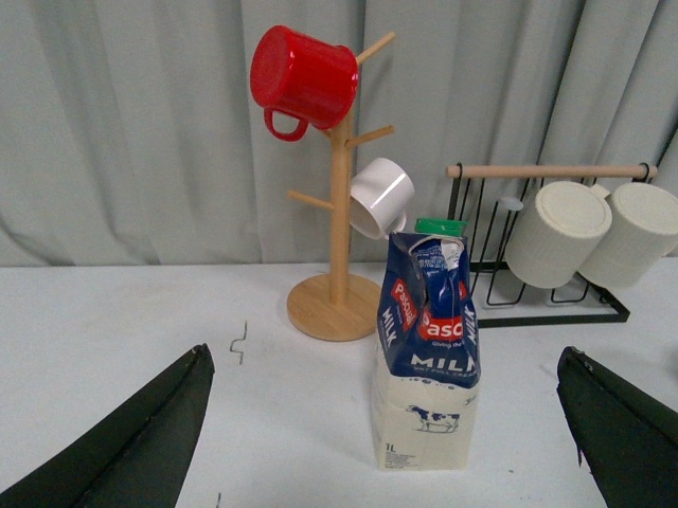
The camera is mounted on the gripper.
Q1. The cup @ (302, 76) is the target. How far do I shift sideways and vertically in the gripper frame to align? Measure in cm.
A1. left by 3.7 and up by 2.9

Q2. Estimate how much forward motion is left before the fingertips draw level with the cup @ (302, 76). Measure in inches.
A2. 11.0

